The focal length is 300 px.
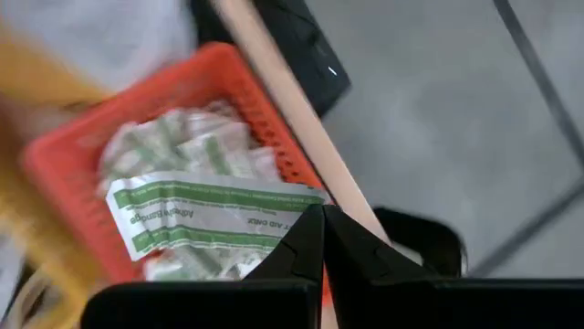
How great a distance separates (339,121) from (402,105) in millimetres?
262

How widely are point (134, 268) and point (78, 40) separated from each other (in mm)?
108

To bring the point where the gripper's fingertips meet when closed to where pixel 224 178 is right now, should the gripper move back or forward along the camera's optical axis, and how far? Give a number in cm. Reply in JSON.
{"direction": "forward", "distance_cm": 5.3}

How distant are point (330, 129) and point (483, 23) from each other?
812 millimetres

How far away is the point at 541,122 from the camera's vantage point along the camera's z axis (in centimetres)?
125.4

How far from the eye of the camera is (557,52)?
128.7 centimetres

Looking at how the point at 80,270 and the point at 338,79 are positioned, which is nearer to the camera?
the point at 80,270

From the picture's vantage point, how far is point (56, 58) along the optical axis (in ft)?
0.326

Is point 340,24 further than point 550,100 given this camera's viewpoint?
No

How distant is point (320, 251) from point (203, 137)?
0.386 ft

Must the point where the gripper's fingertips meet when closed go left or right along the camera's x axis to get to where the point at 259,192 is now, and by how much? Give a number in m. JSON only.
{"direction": "left", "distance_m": 0.031}

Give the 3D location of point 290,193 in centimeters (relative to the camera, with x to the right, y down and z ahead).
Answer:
(-0.3, 1.6, 17.1)

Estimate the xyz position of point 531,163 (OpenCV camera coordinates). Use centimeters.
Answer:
(99.1, -0.9, 123.4)

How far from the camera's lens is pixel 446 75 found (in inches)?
45.56

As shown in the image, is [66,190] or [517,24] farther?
[517,24]

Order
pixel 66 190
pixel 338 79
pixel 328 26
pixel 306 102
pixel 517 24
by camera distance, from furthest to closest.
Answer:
pixel 517 24
pixel 328 26
pixel 338 79
pixel 306 102
pixel 66 190

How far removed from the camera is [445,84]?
115.5 centimetres

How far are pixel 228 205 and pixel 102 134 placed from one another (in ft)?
0.251

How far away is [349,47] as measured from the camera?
42.14 inches

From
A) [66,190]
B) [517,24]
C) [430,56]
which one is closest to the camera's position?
[66,190]

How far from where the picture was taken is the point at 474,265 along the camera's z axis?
1.152m

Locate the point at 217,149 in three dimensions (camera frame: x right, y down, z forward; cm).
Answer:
(-4.4, -0.9, 16.6)

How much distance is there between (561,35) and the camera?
1.298m

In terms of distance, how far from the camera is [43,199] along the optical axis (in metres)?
0.157

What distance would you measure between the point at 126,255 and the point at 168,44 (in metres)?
0.110

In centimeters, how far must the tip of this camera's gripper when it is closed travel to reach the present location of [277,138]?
7.0

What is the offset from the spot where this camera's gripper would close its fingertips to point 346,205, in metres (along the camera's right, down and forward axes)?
(0.027, 0.011, 0.113)
